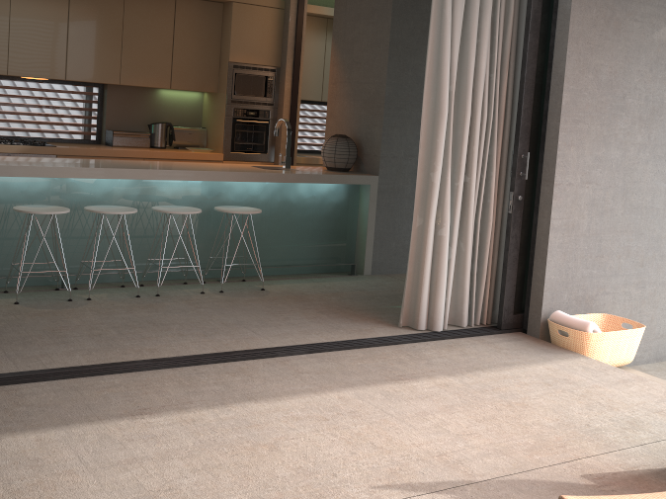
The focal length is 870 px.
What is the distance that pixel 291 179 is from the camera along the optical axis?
24.0ft

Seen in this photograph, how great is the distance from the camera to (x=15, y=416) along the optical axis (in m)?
4.09

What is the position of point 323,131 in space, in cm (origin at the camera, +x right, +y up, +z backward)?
(-11, 144, -1063)

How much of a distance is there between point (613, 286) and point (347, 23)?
3.56 m

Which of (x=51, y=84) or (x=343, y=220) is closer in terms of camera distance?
(x=343, y=220)

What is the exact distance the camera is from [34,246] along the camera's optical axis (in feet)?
21.4

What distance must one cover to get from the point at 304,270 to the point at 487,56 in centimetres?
271

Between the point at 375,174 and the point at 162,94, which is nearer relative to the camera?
the point at 375,174

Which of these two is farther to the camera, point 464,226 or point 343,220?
point 343,220

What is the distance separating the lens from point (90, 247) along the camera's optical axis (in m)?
6.43

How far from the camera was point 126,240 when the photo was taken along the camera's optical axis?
22.6ft

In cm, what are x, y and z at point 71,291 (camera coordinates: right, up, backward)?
(-190, -29, -651)

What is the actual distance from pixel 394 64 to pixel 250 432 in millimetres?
4447

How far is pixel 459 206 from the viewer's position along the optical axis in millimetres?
5998

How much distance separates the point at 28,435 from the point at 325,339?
218cm

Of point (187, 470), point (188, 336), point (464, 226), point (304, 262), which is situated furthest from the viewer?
point (304, 262)

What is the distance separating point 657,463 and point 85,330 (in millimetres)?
3388

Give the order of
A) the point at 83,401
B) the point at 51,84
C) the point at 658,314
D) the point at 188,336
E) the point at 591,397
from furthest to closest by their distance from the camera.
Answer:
the point at 51,84 → the point at 658,314 → the point at 188,336 → the point at 591,397 → the point at 83,401

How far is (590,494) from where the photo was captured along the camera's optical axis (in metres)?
3.62

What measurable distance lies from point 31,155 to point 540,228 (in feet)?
15.8

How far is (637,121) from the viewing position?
6256mm

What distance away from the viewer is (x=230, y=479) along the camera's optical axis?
3.56 meters

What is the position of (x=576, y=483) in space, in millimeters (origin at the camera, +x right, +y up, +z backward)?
(1031, -988, -3717)
